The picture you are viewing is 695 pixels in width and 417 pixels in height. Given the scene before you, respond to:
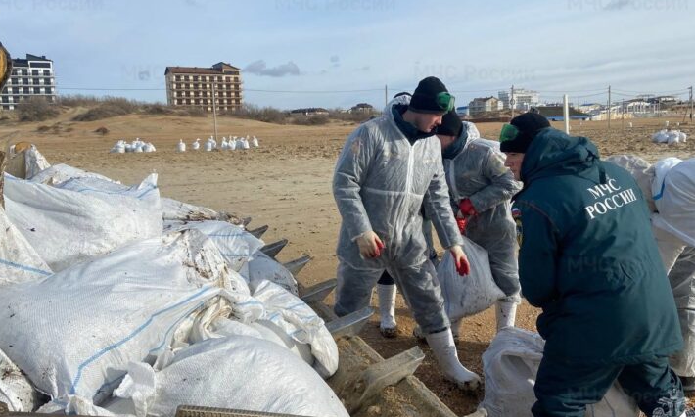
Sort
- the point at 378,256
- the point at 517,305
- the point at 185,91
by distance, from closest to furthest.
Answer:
the point at 378,256 < the point at 517,305 < the point at 185,91

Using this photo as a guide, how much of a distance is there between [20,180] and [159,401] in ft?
4.89

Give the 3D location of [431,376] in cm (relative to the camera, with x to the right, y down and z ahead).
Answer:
(50, 100, 359)

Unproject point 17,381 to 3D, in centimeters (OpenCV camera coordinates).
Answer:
(-106, 56, 197)

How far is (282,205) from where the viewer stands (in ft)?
28.5

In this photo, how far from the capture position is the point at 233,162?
1437 cm

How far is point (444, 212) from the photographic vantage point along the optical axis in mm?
3544

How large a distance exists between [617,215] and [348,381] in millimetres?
1254

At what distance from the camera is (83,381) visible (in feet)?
6.48

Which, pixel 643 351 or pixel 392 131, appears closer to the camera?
pixel 643 351

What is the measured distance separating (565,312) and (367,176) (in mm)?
1390

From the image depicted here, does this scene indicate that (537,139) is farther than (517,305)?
No

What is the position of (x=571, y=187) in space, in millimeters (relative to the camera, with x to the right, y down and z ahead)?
(789, -74, 2110)

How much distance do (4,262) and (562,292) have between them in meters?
2.12

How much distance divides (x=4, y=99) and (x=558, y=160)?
5111 cm

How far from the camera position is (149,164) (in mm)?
13812

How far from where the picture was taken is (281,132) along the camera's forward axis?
92.1 feet

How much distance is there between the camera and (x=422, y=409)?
2.39 meters

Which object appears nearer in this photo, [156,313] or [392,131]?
[156,313]

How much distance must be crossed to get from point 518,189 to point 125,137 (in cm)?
2266

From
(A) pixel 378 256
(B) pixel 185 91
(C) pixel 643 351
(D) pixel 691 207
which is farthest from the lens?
(B) pixel 185 91

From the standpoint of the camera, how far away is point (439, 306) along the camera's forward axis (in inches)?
135

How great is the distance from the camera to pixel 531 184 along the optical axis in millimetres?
2239
